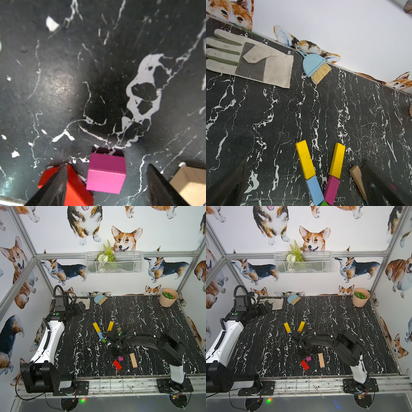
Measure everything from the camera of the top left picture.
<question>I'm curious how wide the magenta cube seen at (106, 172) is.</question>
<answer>Roughly 3.0cm</answer>
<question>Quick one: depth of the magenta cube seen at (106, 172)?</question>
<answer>Roughly 9.1cm</answer>
